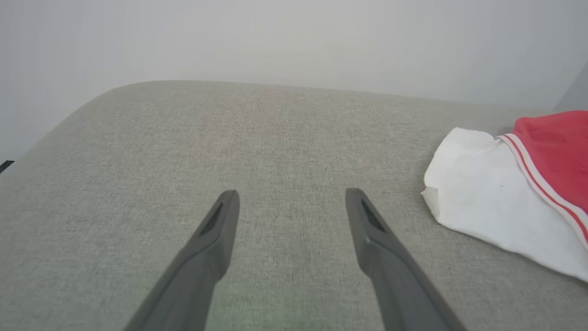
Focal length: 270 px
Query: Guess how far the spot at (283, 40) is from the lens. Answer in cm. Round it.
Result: 50 cm
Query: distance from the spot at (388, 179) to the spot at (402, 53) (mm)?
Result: 398 mm
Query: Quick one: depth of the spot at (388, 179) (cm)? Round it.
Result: 22 cm
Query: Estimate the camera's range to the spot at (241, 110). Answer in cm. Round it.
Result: 30 cm
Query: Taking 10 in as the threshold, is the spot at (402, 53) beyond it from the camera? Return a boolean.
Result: true
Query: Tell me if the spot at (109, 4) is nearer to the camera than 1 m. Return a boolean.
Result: true
